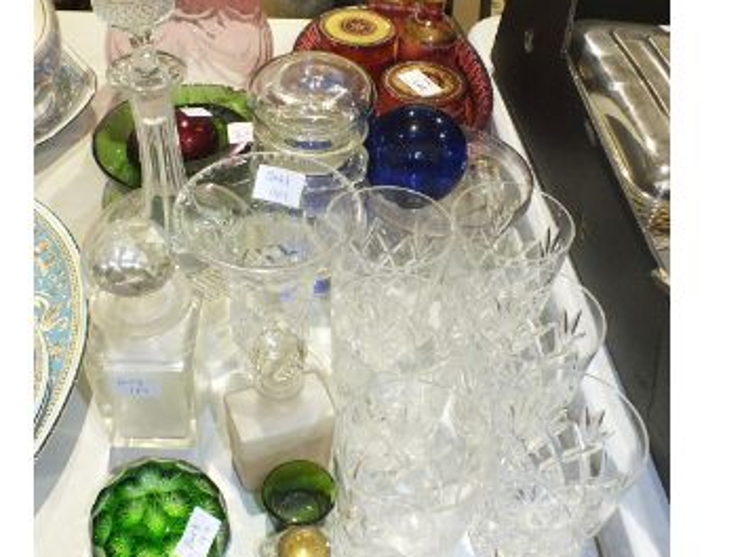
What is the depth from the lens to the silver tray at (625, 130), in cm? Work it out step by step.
Edge pixels: (661, 27), (661, 269)
Real size parallel to the image plane ≈ 26.6 cm
Size in the image = 269 − 27 = 242 px
Focal length ≈ 850 px
Distance from the camera = focal length × real size / size in the image = 850 × 26.6 / 242 = 93.4 cm
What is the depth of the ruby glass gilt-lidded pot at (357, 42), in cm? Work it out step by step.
Edge pixels: (322, 15), (394, 59)
Real size parallel to the image plane ≈ 10.0 cm
Size in the image = √((394 − 322)² + (59 − 15)²) = 84 px
Distance from the camera = focal length × real size / size in the image = 850 × 10.0 / 84 = 101.2 cm
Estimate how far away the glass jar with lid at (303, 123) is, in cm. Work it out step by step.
Edge pixels: (348, 59), (348, 179)
Real size parallel to the image plane ≈ 12.4 cm
Size in the image = 179 − 59 = 120 px
Distance from the camera = focal length × real size / size in the image = 850 × 12.4 / 120 = 87.8 cm
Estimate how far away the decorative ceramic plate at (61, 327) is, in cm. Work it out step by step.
Edge pixels: (37, 200), (37, 455)
Real size parallel to the image plane ≈ 22.0 cm
Size in the image = 455 − 200 = 255 px
Distance from the camera = focal length × real size / size in the image = 850 × 22.0 / 255 = 73.3 cm
